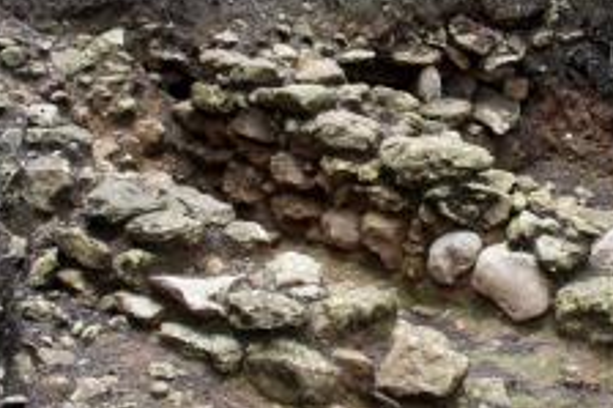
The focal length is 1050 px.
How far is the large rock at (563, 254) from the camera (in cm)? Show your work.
Edges: (532, 251), (588, 251)
True span ≈ 25.4 cm
Span in the image = 588 − 532 = 56 px
Depth = focal length × true span ÷ span in the image = 1050 × 25.4 ÷ 56 = 476.2 cm
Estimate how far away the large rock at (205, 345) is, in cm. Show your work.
Edges: (161, 323), (241, 365)
True span ≈ 35.9 cm
Span in the image = √((241 − 161)² + (365 − 323)²) = 90 px
Depth = focal length × true span ÷ span in the image = 1050 × 35.9 ÷ 90 = 418.8 cm
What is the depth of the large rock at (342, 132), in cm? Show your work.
Edges: (300, 128), (382, 136)
True span ≈ 41.1 cm
Span in the image = √((382 − 300)² + (136 − 128)²) = 82 px
Depth = focal length × true span ÷ span in the image = 1050 × 41.1 ÷ 82 = 526.3 cm
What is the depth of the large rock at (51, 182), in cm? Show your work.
Edges: (47, 153), (47, 213)
True span ≈ 25.7 cm
Span in the image = 213 − 153 = 60 px
Depth = focal length × true span ÷ span in the image = 1050 × 25.7 ÷ 60 = 449.8 cm
